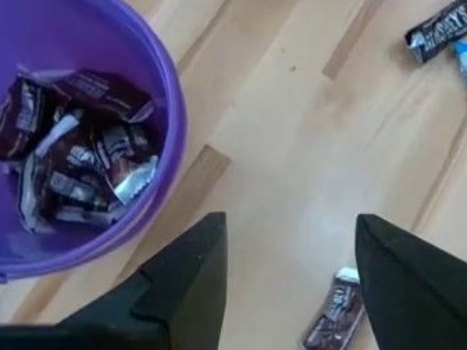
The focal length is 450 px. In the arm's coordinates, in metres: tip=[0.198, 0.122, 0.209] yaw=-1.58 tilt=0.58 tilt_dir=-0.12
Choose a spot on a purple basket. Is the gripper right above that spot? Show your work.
Purple basket: at (34, 20)
Spot straight below the gripper: (246, 248)
Gap right in the picture ≈ -0.125 m
Gap up in the picture ≈ 0.124 m
Picture right, in the arm's axes = (cos(yaw), sin(yaw)) = (cos(-1.58), sin(-1.58)) = (-0.009, -1.000)
Picture up, in the arm's axes = (-sin(yaw), cos(yaw)) = (1.000, -0.009)
Move = gap right * picture right + gap up * picture up = -0.125 * (-0.009, -1.000) + 0.124 * (1.000, -0.009) = (0.125, 0.124) m
Goal = tip + move = (0.198, 0.122) + (0.125, 0.124) = (0.323, 0.246) m
Length of the move = sqrt(0.125^2 + 0.124^2) = 0.176 m
Lined up (within 0.02 m)? 0.176 >= 0.02, so no
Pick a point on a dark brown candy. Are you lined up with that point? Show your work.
Dark brown candy: at (330, 332)
Spot straight below the gripper: (246, 248)
Gap right in the picture ≈ 0.057 m
Gap up in the picture ≈ -0.056 m
Picture right, in the arm's axes = (cos(yaw), sin(yaw)) = (cos(-1.58), sin(-1.58)) = (-0.009, -1.000)
Picture up, in the arm's axes = (-sin(yaw), cos(yaw)) = (1.000, -0.009)
Move = gap right * picture right + gap up * picture up = 0.057 * (-0.009, -1.000) + (-0.056) * (1.000, -0.009) = (-0.057, -0.056) m
Goal = tip + move = (0.198, 0.122) + (-0.057, -0.056) = (0.141, 0.066) m
Length of the move = sqrt((-0.057)^2 + (-0.056)^2) = 0.080 m
Lined up (within 0.02 m)? 0.080 >= 0.02, so no
